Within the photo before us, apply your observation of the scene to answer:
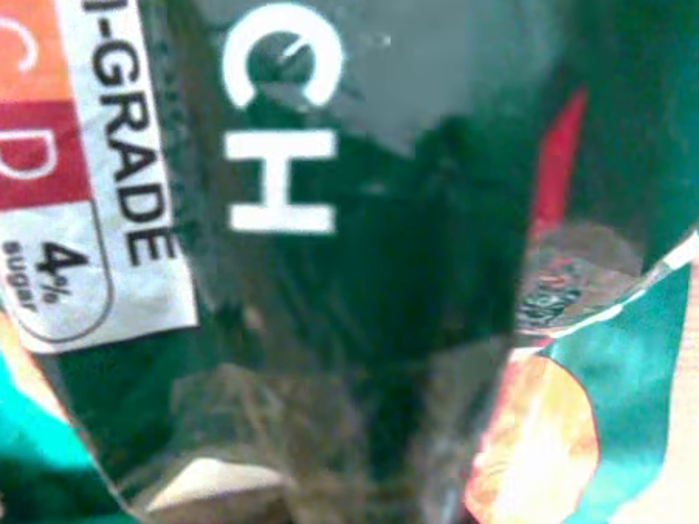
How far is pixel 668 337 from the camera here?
0.17m

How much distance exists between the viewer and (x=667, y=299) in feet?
0.54

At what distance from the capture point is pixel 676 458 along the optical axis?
18.9 cm

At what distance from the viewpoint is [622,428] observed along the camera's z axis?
181 millimetres

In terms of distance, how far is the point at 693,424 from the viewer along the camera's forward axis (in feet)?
0.60

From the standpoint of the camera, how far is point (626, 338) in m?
0.17
